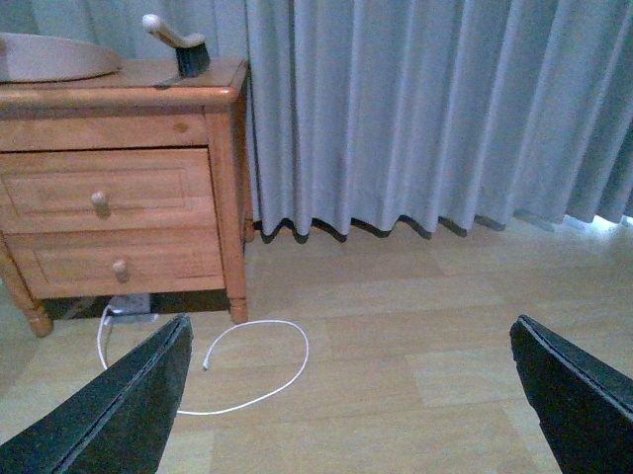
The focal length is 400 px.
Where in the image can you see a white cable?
(307, 342)

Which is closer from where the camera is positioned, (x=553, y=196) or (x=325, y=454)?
(x=325, y=454)

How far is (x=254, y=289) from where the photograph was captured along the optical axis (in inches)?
39.15

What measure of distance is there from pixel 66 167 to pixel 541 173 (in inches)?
42.31

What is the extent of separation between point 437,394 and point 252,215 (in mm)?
621

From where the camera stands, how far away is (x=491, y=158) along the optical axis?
1.014 metres

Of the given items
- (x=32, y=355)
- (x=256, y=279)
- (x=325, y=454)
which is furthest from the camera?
(x=256, y=279)

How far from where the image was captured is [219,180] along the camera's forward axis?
2.238ft

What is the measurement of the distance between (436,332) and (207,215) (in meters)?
0.554

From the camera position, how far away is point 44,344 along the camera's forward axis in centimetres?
81.1

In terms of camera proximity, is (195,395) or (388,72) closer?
(195,395)

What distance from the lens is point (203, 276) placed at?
2.589ft

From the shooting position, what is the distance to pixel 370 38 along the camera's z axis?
2.897ft

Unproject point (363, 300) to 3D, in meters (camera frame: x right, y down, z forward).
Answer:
(0.114, 0.146, 0.963)

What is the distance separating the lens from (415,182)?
1.045 meters

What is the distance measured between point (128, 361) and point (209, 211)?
658 mm

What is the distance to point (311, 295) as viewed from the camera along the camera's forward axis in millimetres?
979

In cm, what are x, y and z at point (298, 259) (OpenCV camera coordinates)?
(-5.2, 5.0, 110.6)
